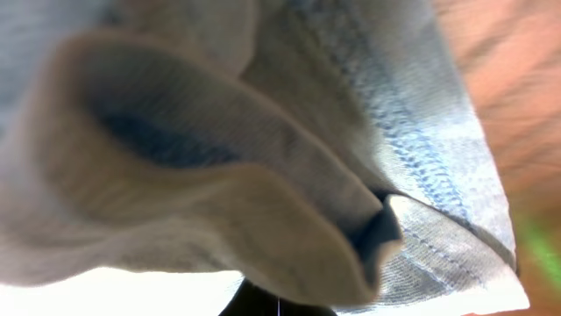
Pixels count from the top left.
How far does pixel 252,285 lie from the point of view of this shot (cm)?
Roughly 6.6 cm.
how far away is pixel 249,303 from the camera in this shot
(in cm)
Roughly 5.8 cm.
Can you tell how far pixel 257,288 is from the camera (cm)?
Roughly 6.4 cm.
